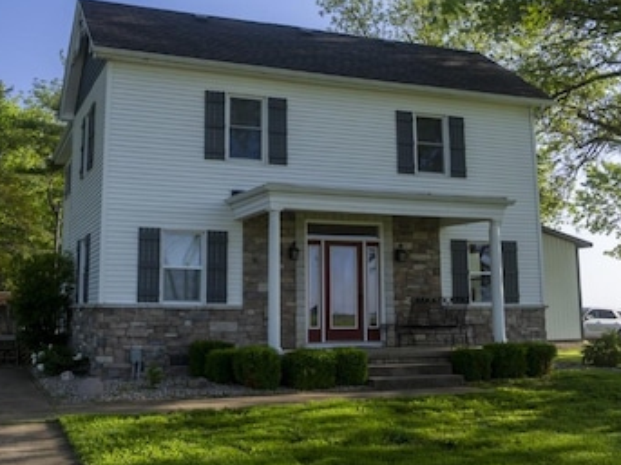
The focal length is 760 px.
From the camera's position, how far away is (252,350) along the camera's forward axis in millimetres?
11386

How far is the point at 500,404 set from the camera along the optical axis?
9914 mm

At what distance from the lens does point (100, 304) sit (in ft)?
41.6

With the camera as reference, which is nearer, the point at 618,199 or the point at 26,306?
the point at 26,306

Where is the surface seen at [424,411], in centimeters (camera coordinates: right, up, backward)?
(134, -211, -930)

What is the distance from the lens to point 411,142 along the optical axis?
51.3 feet

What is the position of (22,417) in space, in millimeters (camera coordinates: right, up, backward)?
(-3456, -2208, -9081)

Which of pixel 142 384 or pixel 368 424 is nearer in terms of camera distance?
pixel 368 424

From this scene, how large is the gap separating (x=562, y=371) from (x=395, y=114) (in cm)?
577

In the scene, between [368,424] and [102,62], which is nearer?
[368,424]

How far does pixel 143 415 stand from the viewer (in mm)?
8999

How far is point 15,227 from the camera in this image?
27.4m

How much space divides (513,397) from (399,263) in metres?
4.97

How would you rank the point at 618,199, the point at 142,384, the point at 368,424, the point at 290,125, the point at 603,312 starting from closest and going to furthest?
1. the point at 368,424
2. the point at 142,384
3. the point at 290,125
4. the point at 618,199
5. the point at 603,312

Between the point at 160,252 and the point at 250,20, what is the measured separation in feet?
24.4

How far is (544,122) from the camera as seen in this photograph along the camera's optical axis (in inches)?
917

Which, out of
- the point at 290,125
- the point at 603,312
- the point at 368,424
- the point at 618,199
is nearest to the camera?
the point at 368,424

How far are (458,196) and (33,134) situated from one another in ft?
61.9

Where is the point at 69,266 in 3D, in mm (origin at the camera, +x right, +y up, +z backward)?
(-5041, -716, -15675)

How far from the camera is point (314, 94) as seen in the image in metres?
14.7

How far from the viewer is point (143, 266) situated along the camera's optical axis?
13032 mm

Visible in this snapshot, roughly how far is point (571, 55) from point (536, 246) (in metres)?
7.26

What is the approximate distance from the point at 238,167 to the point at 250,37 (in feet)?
12.4
